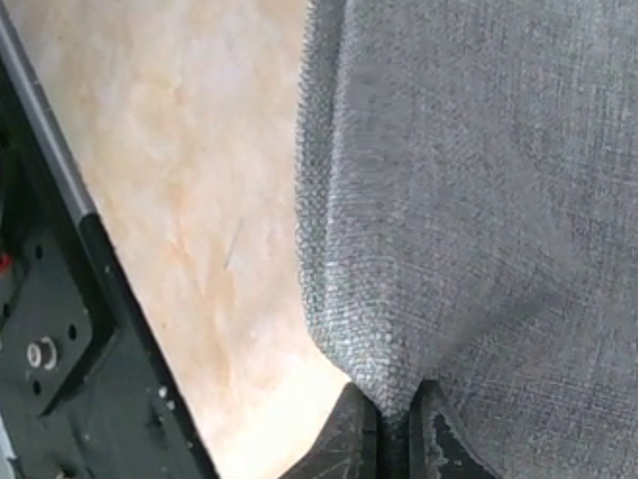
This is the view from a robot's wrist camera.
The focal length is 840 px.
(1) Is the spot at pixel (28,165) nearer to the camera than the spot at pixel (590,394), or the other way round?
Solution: It looks like the spot at pixel (590,394) is nearer.
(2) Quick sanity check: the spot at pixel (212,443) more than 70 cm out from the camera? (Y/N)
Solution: N
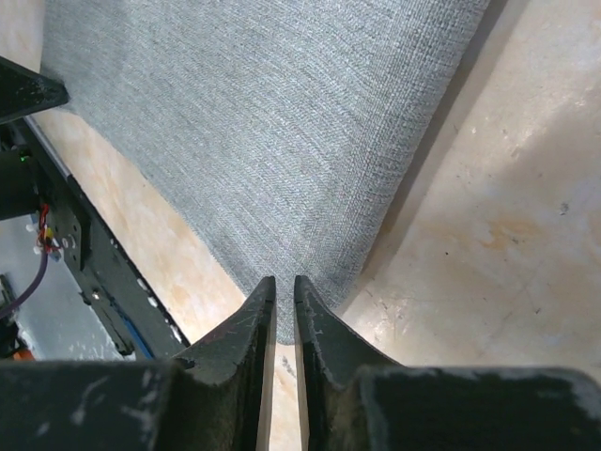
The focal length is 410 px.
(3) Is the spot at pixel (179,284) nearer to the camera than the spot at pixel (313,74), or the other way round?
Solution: It looks like the spot at pixel (313,74) is nearer.
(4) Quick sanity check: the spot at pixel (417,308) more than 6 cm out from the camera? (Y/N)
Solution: Y
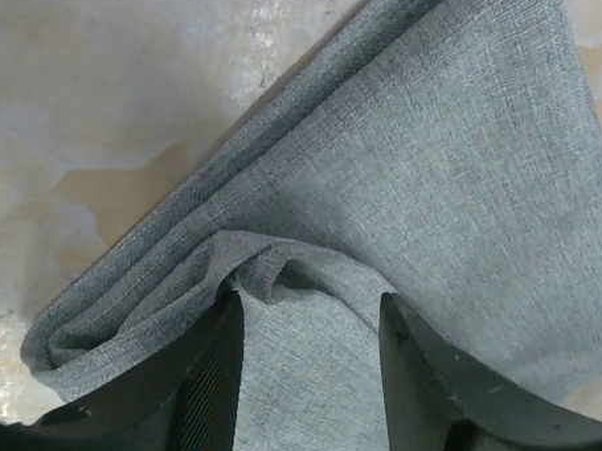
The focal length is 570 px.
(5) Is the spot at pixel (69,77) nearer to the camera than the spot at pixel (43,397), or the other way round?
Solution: It looks like the spot at pixel (69,77) is nearer.
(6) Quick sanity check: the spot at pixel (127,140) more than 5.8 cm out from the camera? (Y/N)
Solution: Y
